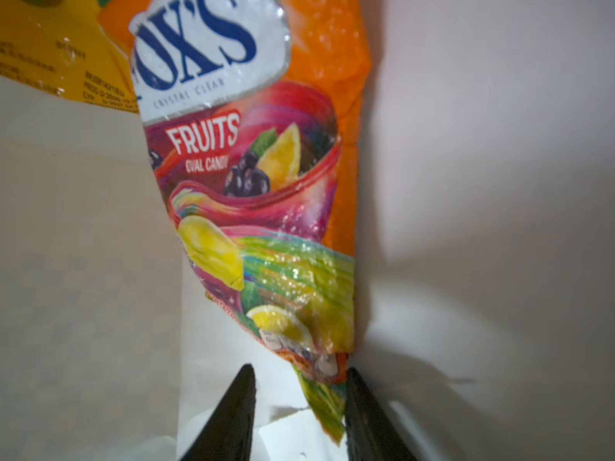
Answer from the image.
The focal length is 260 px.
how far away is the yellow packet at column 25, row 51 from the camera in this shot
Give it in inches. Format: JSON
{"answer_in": 4.3}
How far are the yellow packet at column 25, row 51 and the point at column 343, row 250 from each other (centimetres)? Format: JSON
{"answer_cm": 15.8}
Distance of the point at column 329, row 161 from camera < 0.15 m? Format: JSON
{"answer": true}
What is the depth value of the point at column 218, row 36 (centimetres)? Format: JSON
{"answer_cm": 6.6}
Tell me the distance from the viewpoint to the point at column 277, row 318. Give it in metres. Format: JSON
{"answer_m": 0.084}
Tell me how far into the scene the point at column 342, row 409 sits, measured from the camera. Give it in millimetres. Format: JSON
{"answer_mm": 89}
